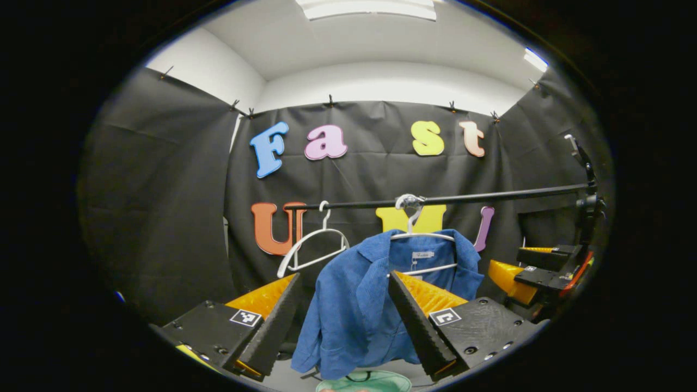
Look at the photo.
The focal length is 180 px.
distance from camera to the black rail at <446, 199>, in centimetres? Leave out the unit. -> 28.3
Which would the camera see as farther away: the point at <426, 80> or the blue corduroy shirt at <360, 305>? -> point at <426, 80>
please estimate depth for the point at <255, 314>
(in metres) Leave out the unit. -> 0.064
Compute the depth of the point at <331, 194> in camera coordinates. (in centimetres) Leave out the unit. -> 78.1
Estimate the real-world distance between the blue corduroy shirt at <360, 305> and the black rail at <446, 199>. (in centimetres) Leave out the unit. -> 25.8
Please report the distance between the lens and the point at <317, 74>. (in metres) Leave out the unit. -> 1.489
